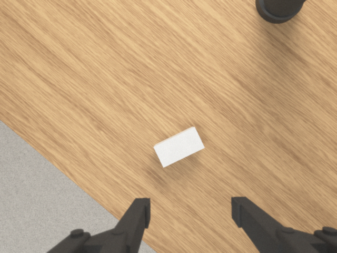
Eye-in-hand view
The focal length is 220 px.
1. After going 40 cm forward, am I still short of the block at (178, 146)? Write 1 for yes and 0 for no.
0
